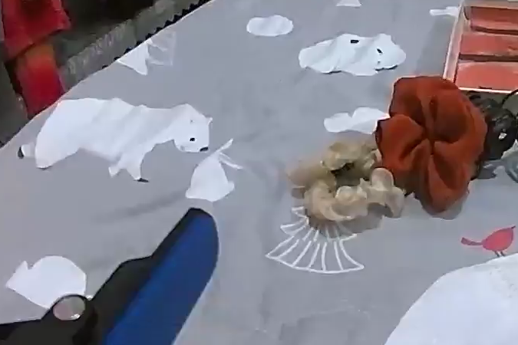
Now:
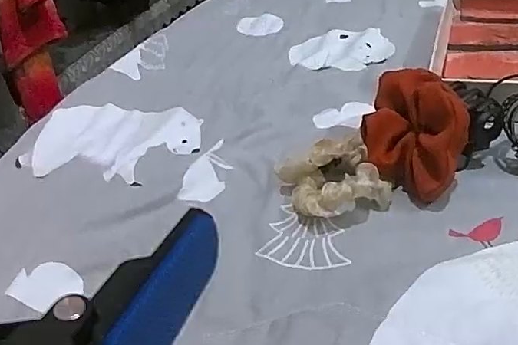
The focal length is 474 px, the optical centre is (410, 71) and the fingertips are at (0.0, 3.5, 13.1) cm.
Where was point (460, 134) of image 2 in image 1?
[476, 143]
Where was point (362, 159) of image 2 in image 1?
[376, 165]
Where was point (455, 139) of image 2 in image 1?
[471, 148]
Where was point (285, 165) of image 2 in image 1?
[297, 168]
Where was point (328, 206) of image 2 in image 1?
[341, 210]
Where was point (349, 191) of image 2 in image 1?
[364, 196]
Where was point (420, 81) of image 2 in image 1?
[437, 89]
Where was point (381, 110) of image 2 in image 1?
[396, 116]
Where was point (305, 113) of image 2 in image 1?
[317, 116]
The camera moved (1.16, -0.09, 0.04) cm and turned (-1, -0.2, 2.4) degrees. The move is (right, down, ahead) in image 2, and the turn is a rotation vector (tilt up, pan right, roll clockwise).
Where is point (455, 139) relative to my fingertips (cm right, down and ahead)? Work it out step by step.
Match in image 1: (471, 148)
Lens distortion: small
With the camera's turn undone = (471, 148) rotated by (1, 0.2, -2.4) degrees = (476, 137)
Shift in x = 476 - 455 = 21 px
Pixels from centre = 476 - 410 = 66 px
Depth = (focal length * move right - pixels from centre * move ahead) / shift = (474 * 1.16 - 66 * 0.04) / 21 = (549.84 - 2.64) / 21 = 547.2 / 21 = 26.1 cm
Right of the camera = (x - centre x) * depth / focal length = (455 - 410) * 26.1 / 474 = 2.5 cm
Down from the camera = (y - centre y) * depth / focal length = (139 - 71) * 26.1 / 474 = 3.7 cm
From the fingertips = (right, down, depth) - fingertips = (2.5, 3.7, 26.1) - (0.0, 3.5, 13.1) = (2.5, 0.2, 13.0) cm
Would closing now pinch that exact spot? no
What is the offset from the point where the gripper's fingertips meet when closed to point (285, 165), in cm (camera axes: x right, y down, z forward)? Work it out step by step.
Match in image 1: (297, 168)
Lens distortion: too large to triangulate
Estimated depth ~ 28.3 cm
Right of the camera ~ -7.8 cm
Down from the camera ~ 5.9 cm
From the fingertips = (right, down, depth) - fingertips = (-7.8, 5.9, 28.3) - (0.0, 3.5, 13.1) = (-7.8, 2.4, 15.2) cm
Would closing now pinch that exact spot? no
